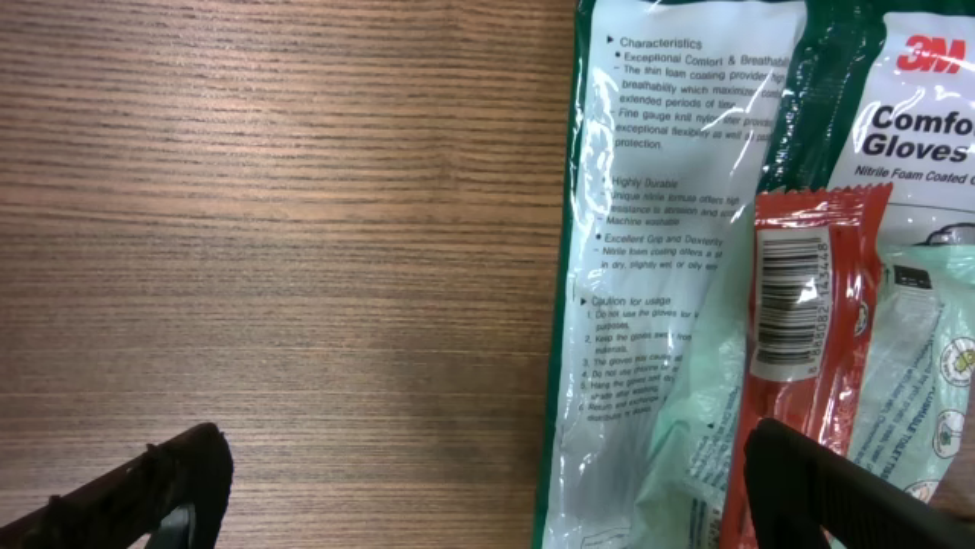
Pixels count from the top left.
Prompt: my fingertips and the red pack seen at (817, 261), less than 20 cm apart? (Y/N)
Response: Y

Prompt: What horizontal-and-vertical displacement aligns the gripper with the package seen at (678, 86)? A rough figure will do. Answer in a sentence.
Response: For the TCP to aim directly at the package seen at (678, 86), the required in-plane correction is 5 cm to the right and 6 cm up.

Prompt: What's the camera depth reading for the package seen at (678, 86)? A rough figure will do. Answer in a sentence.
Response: Seen from the camera, the package seen at (678, 86) lies at a depth of 12 cm.

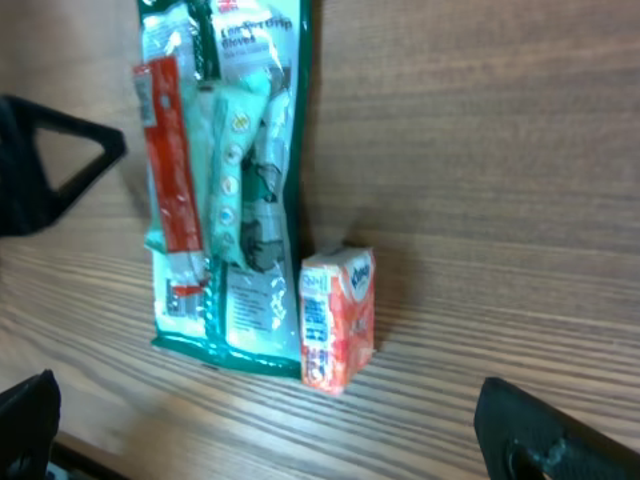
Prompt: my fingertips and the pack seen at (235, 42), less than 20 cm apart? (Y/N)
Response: N

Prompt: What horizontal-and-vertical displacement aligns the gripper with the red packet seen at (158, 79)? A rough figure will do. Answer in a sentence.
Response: For the TCP to aim directly at the red packet seen at (158, 79), the required in-plane correction is 7 cm to the left and 5 cm up.

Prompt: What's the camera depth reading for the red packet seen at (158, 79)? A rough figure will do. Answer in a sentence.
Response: Seen from the camera, the red packet seen at (158, 79) lies at a depth of 26 cm.

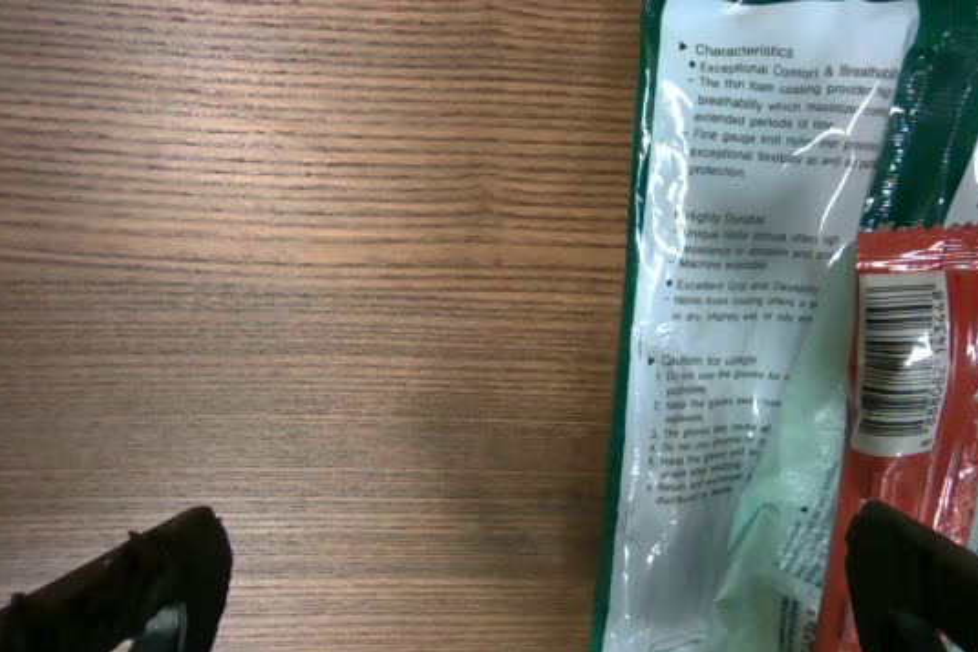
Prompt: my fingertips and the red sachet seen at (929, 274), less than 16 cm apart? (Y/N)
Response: Y

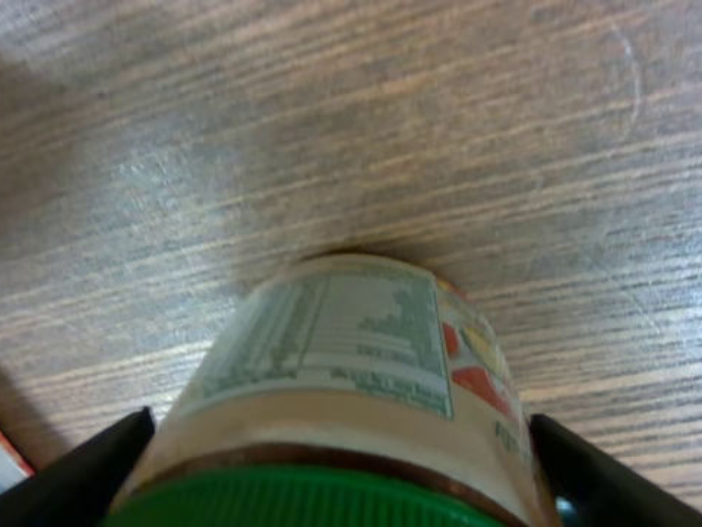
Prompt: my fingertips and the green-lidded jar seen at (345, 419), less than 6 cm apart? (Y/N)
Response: Y

